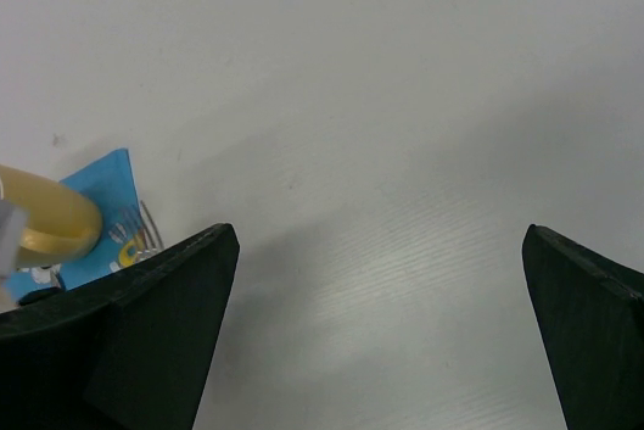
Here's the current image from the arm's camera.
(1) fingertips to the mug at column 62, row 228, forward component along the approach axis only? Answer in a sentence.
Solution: The remaining forward travel before the fingers are even with the mug at column 62, row 228 is 129 mm.
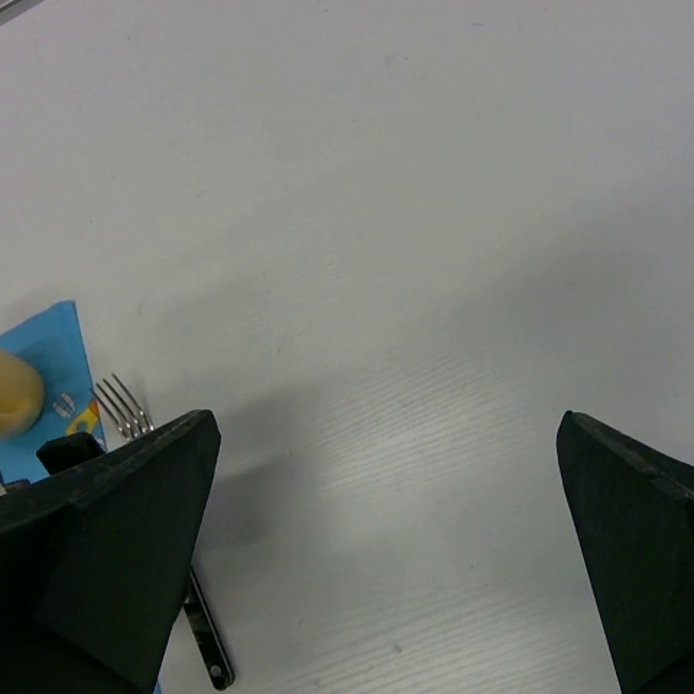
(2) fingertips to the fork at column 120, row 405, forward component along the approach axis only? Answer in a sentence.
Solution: The remaining forward travel before the fingers are even with the fork at column 120, row 405 is 148 mm.
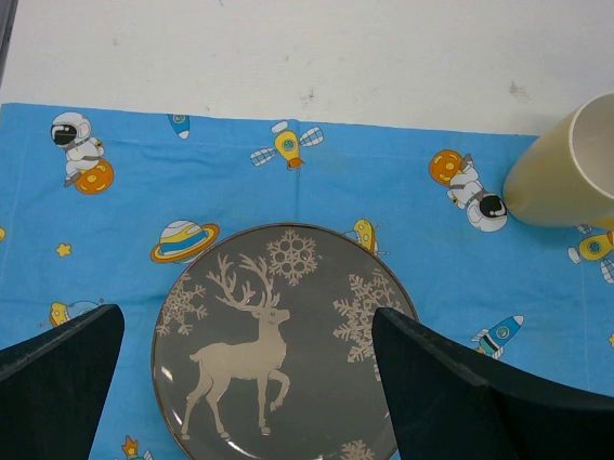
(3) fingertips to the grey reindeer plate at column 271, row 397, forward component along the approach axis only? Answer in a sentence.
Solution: The remaining forward travel before the fingers are even with the grey reindeer plate at column 271, row 397 is 51 mm.
